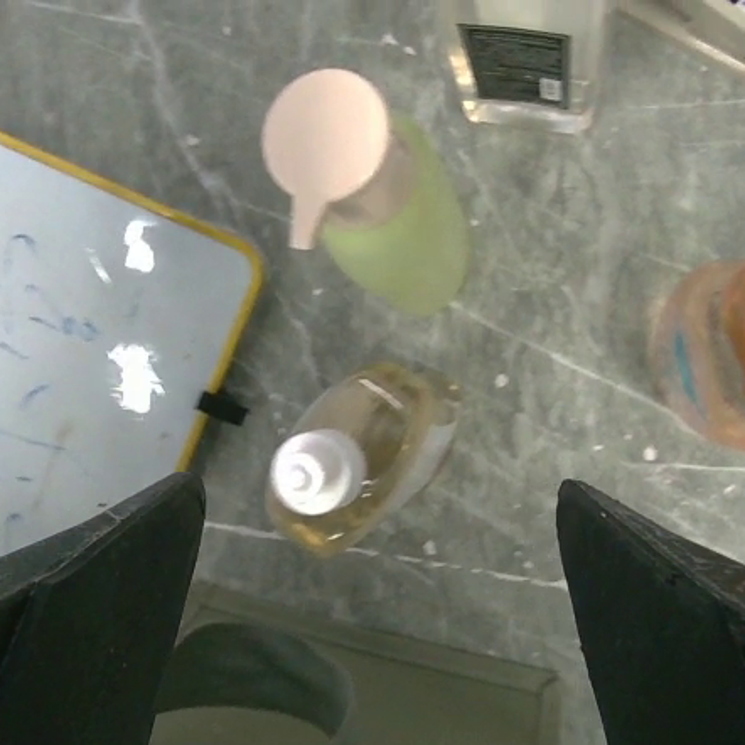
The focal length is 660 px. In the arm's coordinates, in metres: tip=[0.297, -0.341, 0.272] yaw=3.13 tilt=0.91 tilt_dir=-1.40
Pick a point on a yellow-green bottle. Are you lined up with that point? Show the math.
Yellow-green bottle: pixel (364, 177)
Where the gripper would land if lowered straight down: (493, 447)
Gap right in the image: about -0.027 m
Gap up in the image: about 0.102 m
Image right, in the arm's axes = (cos(yaw), sin(yaw)) = (cos(3.13), sin(3.13)) = (-1.000, 0.012)
Image up, in the arm's axes = (-sin(yaw), cos(yaw)) = (-0.012, -1.000)
Move = gap right * image right + gap up * image up = -0.027 * (-1.000, 0.012) + 0.102 * (-0.012, -1.000) = (0.026, -0.102) m
New position = tip + move = (0.297, -0.341) + (0.026, -0.102) = (0.323, -0.443) m
Distance to move = sqrt(0.026^2 + (-0.102)^2) = 0.105 m
Lined up (within 0.02 m)? 0.105 >= 0.02, so no
